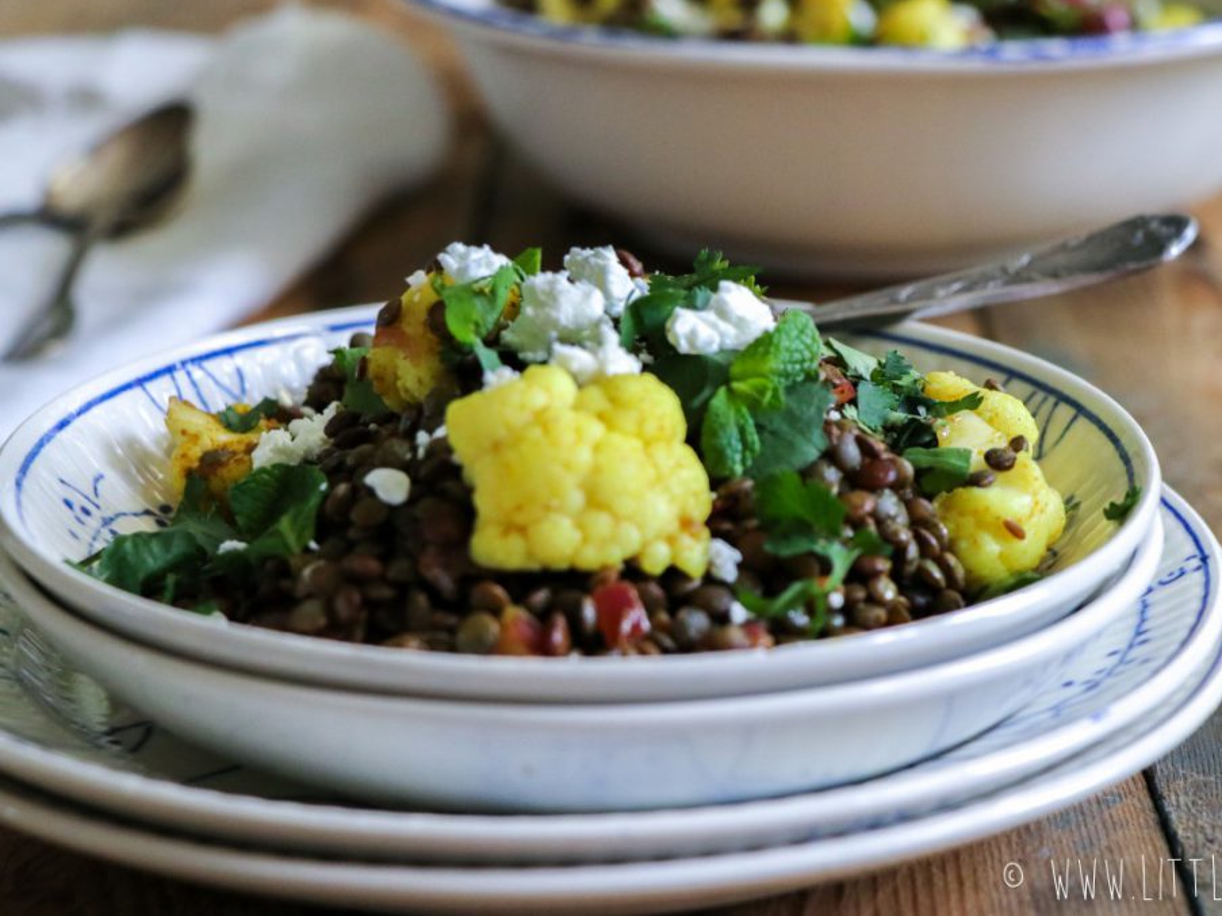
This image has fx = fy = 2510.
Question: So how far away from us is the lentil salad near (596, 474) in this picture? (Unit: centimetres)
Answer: 41.3cm

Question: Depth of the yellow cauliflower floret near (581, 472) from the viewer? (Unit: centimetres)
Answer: 41.3cm

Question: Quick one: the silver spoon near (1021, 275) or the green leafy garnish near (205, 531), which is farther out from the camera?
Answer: the silver spoon

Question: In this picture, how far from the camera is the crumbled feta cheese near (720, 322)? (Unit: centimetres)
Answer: 44.3cm

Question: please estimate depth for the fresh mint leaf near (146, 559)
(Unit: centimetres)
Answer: 43.7cm

